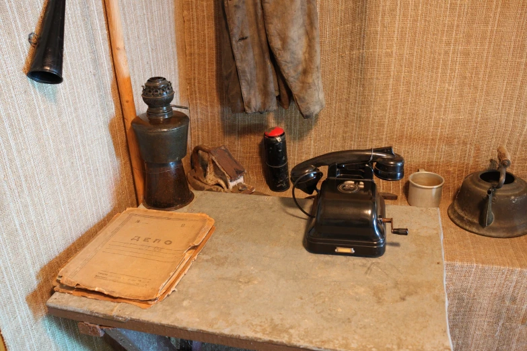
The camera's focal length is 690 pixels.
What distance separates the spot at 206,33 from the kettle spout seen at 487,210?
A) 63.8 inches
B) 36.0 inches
B) 36.0 inches
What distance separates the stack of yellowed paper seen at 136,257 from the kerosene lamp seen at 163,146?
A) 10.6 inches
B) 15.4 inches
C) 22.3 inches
A) 10.6 inches
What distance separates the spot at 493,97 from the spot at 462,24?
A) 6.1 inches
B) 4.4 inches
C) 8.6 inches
C) 8.6 inches
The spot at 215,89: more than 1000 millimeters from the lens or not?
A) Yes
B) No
A) Yes
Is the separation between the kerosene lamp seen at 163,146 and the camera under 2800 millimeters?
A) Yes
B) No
A) Yes
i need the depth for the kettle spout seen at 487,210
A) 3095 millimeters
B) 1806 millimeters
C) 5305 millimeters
B) 1806 millimeters
